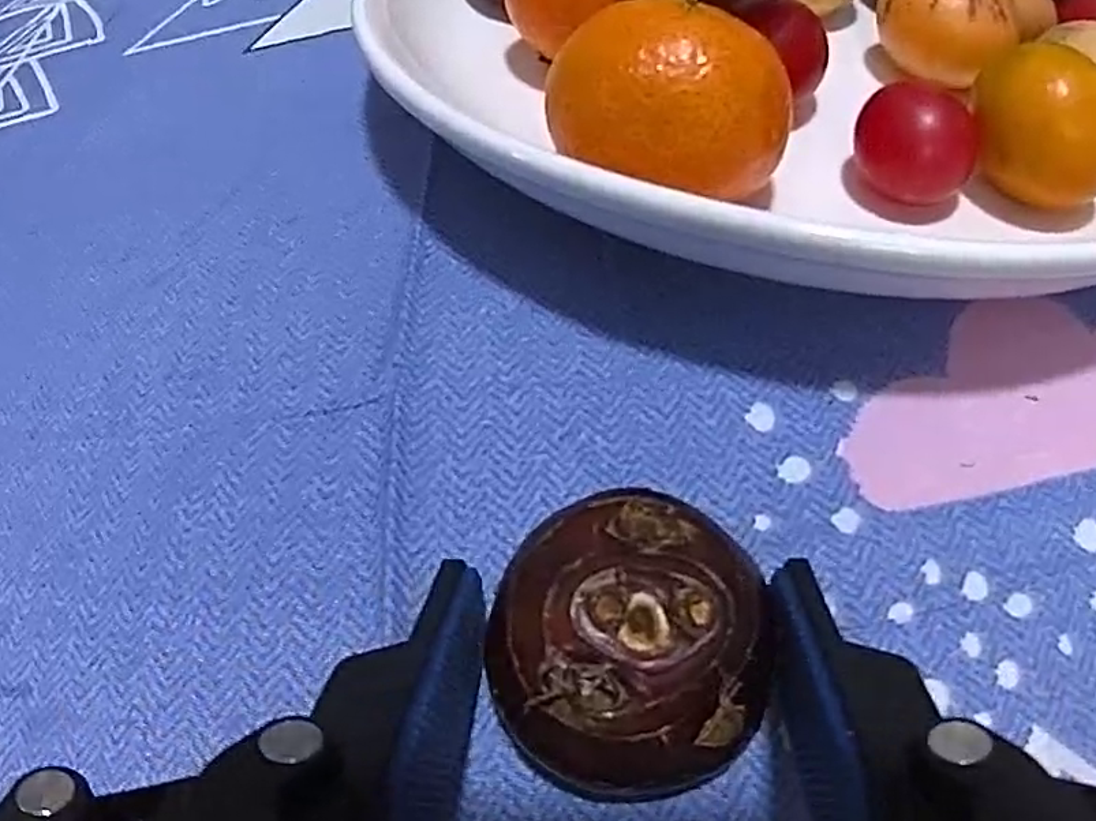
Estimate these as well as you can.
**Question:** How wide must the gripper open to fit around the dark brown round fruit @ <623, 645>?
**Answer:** I'd say 4 centimetres.

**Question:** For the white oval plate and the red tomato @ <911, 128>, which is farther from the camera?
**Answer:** Farther: the red tomato

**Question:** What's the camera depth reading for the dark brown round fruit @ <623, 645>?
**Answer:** About 10 centimetres.

